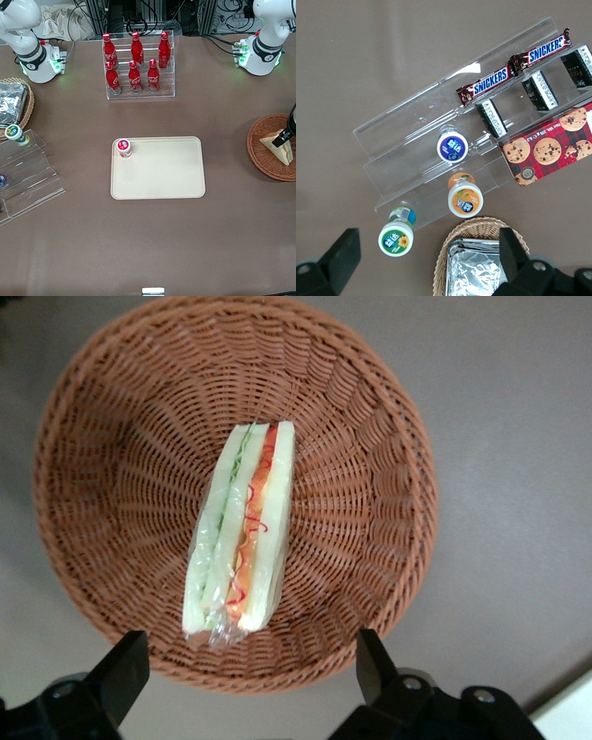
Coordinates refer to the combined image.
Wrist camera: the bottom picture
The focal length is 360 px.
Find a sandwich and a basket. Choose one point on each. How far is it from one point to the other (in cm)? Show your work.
Sandwich: at (241, 531), depth: about 21.6 cm
Basket: at (388, 481), depth: about 26.7 cm
Gap across the image: about 10.8 cm
Depth gap = 26.7 - 21.6 = 5.1 cm
Distance = sqrt(gap across the image^2 + depth gap^2) = sqrt(10.8^2 + 5.1^2) = 11.9 cm
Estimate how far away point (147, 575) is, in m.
0.32
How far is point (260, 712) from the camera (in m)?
0.35
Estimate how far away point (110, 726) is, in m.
0.08
